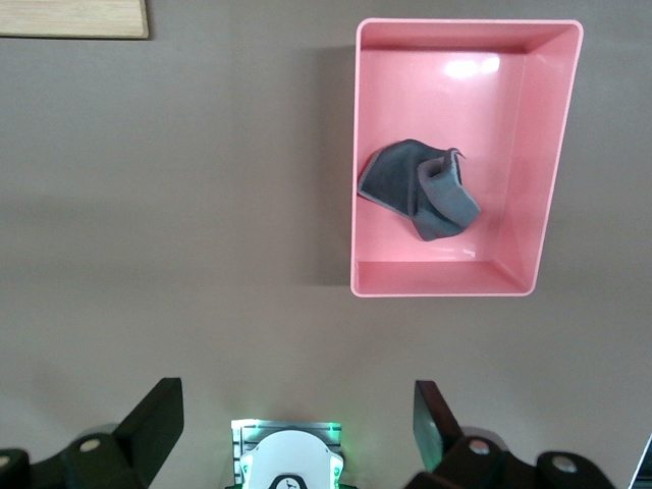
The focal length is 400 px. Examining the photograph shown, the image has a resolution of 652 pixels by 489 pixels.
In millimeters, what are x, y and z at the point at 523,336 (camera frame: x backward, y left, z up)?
(-649, -322, -150)

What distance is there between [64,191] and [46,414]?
417 millimetres

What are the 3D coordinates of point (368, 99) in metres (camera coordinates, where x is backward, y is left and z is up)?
(-0.527, -0.053, 0.197)

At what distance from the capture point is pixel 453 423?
0.118 m

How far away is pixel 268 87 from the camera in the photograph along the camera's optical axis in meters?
0.520

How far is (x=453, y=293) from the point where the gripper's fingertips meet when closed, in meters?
0.389

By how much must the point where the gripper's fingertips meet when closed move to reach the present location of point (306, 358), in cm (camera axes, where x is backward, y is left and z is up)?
(-49.4, 2.7, -12.7)

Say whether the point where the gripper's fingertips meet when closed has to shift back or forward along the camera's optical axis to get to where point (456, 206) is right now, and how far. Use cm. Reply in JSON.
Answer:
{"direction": "forward", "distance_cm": 34.6}

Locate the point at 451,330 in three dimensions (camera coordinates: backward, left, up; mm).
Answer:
(-644, -202, -138)

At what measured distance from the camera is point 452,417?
0.122m

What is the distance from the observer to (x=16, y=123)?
530 millimetres

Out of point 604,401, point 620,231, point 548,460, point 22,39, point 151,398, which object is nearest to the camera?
point 548,460

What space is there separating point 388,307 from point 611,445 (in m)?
0.524

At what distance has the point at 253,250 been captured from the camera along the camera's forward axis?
0.594 m

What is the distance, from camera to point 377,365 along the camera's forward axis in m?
0.664

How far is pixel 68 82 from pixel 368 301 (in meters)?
0.518

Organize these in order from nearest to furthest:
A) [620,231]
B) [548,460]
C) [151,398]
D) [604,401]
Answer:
[548,460], [151,398], [620,231], [604,401]

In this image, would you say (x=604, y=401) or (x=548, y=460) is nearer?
(x=548, y=460)

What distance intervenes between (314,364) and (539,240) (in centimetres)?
39.3

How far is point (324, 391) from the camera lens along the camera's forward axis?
681 mm

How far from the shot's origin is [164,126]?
1.752 feet

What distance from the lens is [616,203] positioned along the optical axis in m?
0.576

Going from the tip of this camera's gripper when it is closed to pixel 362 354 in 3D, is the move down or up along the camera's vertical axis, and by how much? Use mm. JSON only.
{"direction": "down", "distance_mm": 120}

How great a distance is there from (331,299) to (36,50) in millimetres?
520

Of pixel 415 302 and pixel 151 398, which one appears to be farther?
pixel 415 302

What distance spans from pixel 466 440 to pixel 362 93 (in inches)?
19.22

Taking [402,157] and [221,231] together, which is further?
[221,231]
